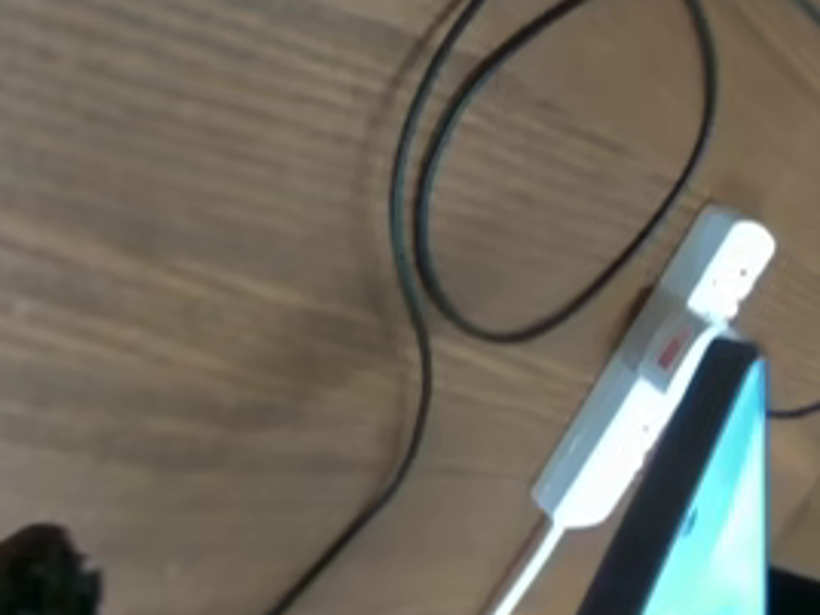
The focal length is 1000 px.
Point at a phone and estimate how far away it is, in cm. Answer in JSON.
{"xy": [806, 604], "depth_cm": 28.3}
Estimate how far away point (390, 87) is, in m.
0.383
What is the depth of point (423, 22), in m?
0.379
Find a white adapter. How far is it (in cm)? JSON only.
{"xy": [723, 255], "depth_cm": 55.1}
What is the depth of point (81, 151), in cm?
31.9
